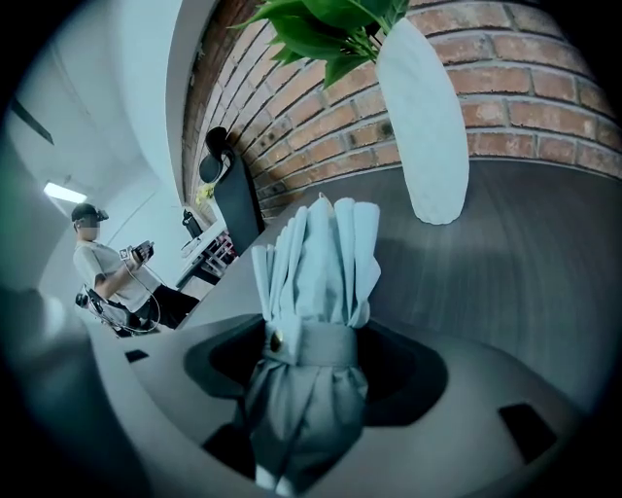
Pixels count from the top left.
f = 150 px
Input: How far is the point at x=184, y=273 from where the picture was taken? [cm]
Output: About 75.4 centimetres.
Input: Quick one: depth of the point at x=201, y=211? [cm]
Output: About 263.5 centimetres.
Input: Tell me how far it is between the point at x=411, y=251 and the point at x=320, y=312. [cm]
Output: About 13.9 centimetres.
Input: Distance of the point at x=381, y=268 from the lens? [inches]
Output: About 6.2 inches.
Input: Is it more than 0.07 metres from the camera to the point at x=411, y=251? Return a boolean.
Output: True
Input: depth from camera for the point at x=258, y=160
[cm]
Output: About 55.8 centimetres.
